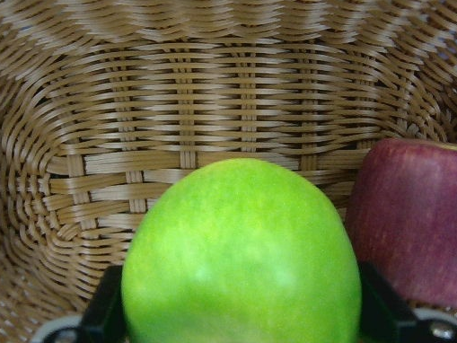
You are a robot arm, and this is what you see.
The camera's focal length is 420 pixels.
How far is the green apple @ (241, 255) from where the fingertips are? 0.033 meters
